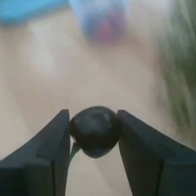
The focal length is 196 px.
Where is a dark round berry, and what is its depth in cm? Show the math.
Position in the image: (94, 131)
Opposite edges: (94, 106), (94, 158)
Size in the image = 158 − 106 = 52 px
Real size ≈ 2.8 cm
Depth = focal length × real size / size in the image = 196 × 2.8 / 52 = 10.6 cm
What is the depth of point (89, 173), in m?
0.211
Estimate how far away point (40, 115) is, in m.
0.274
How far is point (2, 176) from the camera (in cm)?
3.4
